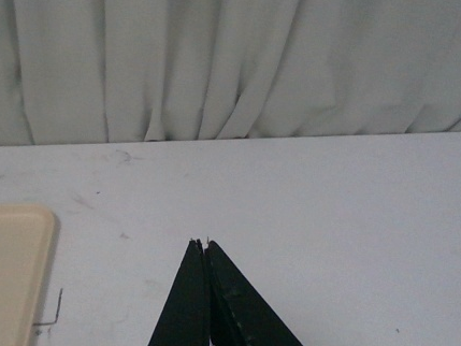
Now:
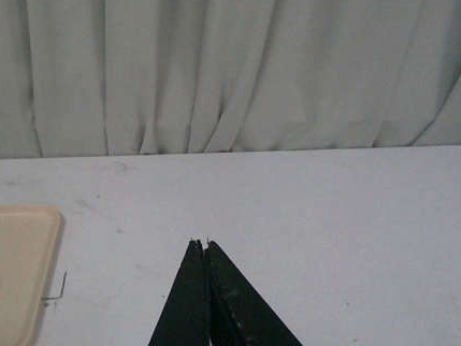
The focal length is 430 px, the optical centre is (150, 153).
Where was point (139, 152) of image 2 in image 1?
[143, 138]
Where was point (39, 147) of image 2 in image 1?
[29, 133]
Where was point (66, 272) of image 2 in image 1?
[61, 289]
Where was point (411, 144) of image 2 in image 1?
[451, 129]
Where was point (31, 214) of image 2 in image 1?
[21, 215]
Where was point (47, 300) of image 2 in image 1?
[40, 326]
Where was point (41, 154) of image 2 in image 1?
[32, 140]
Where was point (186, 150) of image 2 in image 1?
[197, 137]
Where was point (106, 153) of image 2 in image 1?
[107, 139]
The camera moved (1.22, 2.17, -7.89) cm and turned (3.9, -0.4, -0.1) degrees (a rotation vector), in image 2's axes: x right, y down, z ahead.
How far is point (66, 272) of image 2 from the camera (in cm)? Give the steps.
In image 1: (61, 289)
Lens distortion: small
Without the rotation = (61, 289) rotated by (-3.9, 0.4, 0.1) degrees = (62, 322)
Disparity in y = 322 - 272 = 50 px
Pixels from centre = 322 - 153 = 169 px
Depth = (focal length · move down - pixels from centre · move ahead) / disparity = (430 · 2.17 - 169 · (-7.89)) / 50 = (933.1 - (-1333.41)) / 50 = 2266.51 / 50 = 45.3 cm
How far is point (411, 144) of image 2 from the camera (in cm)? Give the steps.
In image 1: (451, 129)
Lens distortion: small
Without the rotation = (451, 129) rotated by (-3.9, 0.4, 0.1) degrees = (455, 159)
Disparity in x = 455 - 411 = 44 px
Pixels from centre = 455 - 150 = 305 px
Depth = (focal length · move right - pixels from centre · move ahead) / disparity = (430 · 1.22 - 305 · (-7.89)) / 44 = (524.6 - (-2406.45)) / 44 = 2931.05 / 44 = 66.6 cm
